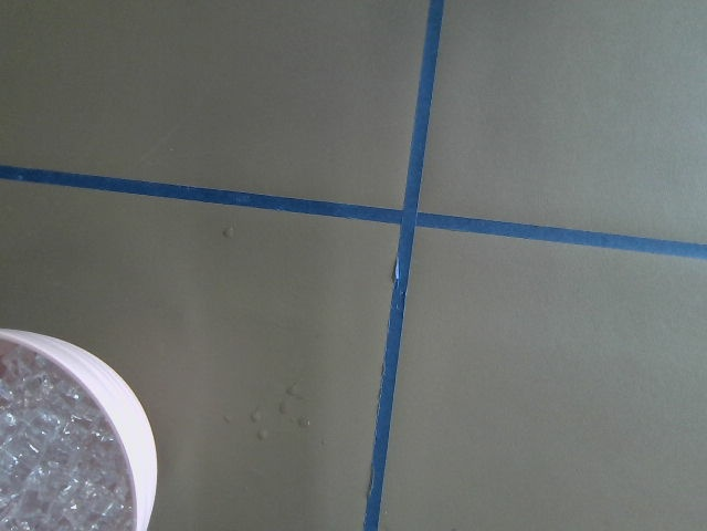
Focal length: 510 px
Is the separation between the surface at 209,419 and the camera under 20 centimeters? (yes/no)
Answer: no
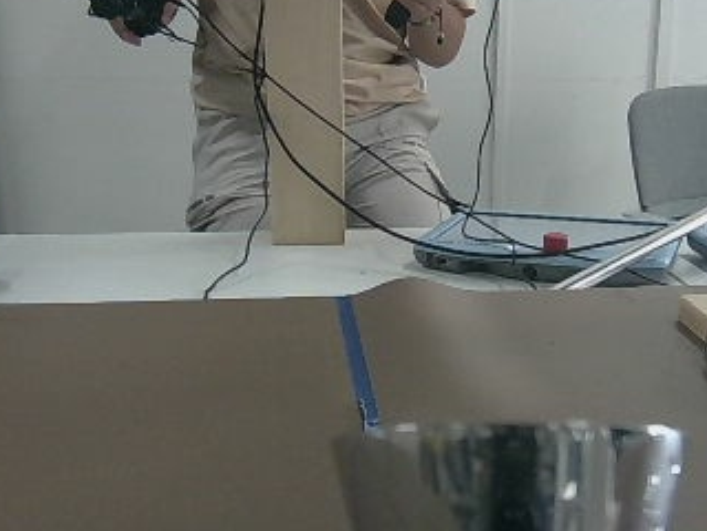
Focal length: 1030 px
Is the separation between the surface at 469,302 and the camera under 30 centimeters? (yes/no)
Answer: no
